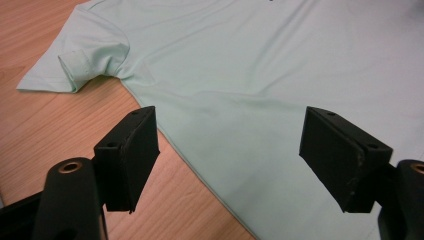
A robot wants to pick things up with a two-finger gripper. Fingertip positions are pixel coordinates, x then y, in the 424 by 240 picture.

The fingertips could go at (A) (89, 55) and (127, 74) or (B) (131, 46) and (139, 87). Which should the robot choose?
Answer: A

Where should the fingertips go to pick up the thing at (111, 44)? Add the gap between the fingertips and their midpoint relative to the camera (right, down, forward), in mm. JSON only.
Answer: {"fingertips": [[66, 91], [131, 40]], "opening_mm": 83, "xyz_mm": [-111, -56, 216]}

